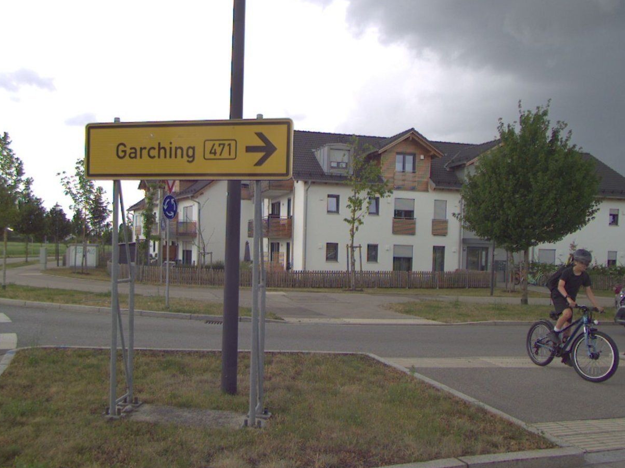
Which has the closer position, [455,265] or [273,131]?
[273,131]

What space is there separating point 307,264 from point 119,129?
27.9 m

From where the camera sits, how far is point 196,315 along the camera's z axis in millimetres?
11362

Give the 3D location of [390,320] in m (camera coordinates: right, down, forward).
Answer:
(1.79, 1.95, 12.18)

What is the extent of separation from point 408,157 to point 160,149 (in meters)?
31.9

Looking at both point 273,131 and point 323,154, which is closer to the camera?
point 273,131

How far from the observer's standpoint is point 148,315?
35.2 feet

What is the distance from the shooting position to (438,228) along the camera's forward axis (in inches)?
1373

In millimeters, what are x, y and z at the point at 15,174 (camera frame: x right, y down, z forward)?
(-10338, -2014, 16858)

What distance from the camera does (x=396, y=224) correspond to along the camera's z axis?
33881 mm

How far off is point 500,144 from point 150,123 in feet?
58.7

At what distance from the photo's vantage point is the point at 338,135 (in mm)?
4025

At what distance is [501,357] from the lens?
783 cm

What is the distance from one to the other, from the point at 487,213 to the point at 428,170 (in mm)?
17025

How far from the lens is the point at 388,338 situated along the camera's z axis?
934 cm

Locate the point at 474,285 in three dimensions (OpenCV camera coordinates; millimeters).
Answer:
(8805, 2748, 29584)

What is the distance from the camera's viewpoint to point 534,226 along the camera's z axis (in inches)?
723

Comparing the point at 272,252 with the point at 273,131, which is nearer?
the point at 273,131

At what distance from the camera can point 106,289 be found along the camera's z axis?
1705cm

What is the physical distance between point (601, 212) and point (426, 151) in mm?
14356

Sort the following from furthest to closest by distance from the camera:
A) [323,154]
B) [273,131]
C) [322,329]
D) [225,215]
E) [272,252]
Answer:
[225,215], [272,252], [323,154], [322,329], [273,131]

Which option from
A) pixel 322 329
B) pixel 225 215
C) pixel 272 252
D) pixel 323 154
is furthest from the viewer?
pixel 225 215

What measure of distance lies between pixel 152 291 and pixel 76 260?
2116 cm
